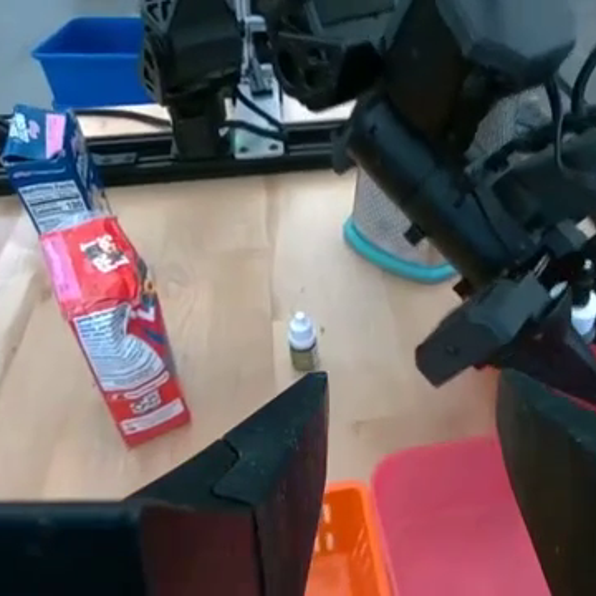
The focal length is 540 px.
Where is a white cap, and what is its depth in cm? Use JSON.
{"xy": [302, 328], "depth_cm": 35.3}
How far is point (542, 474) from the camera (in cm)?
8.5
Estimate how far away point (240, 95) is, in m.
0.55
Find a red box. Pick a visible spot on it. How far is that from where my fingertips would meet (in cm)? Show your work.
Where the fingertips would meet: pixel (411, 391), depth ≈ 10.9 cm
Red box: pixel (100, 273), depth ≈ 27.2 cm
Forward = object depth - fingertip depth = 27.2 - 10.9 = 16.3 cm
Right of the fingertips ≈ -14.3 cm
Down from the fingertips ≈ -3.2 cm
Straight-line distance = √(forward² + right² + down²) = √(16.3² + (-14.3)² + (-3.2)²) = 21.9 cm
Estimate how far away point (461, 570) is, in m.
0.28
